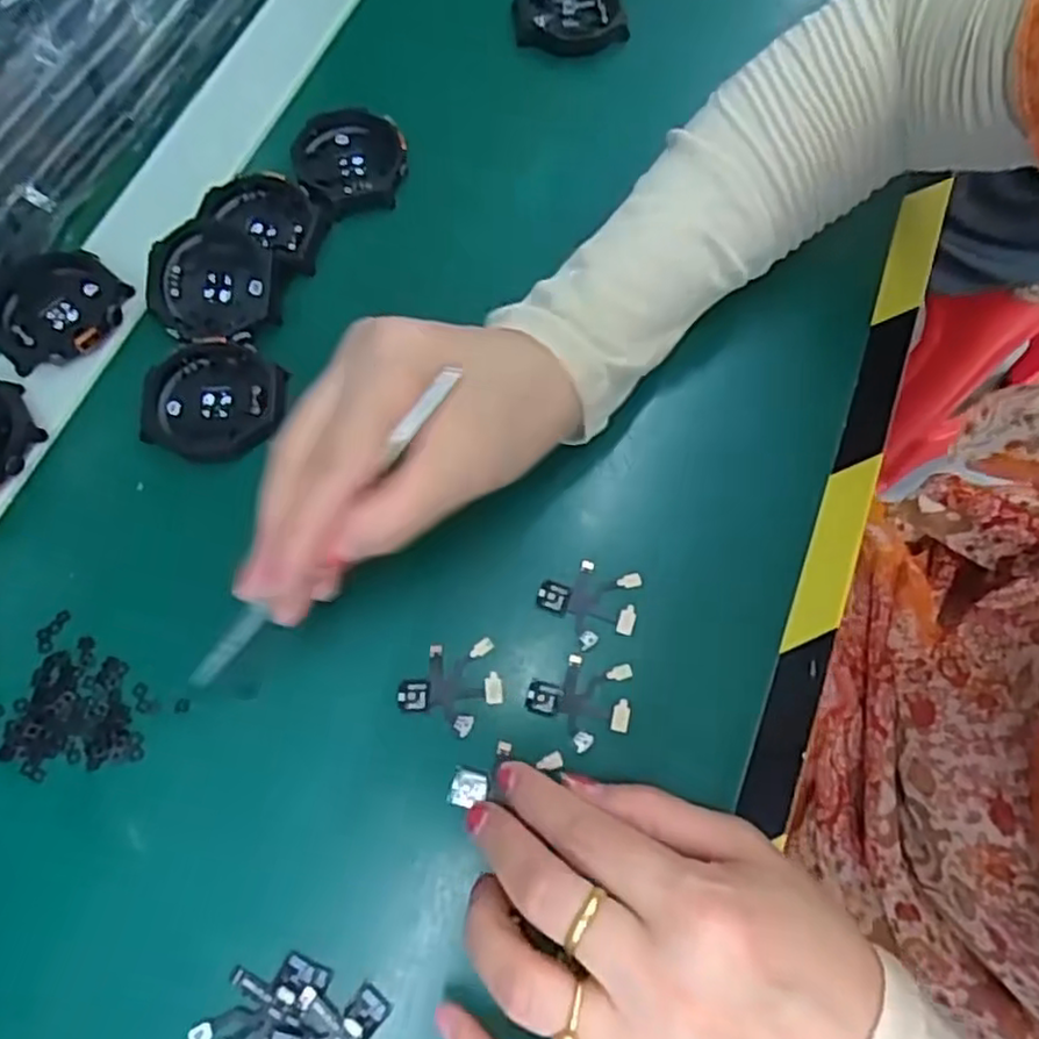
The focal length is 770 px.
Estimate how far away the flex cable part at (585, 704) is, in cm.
26.7
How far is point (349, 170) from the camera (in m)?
0.338
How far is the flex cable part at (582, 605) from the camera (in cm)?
28.1
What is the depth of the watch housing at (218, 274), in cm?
31.4
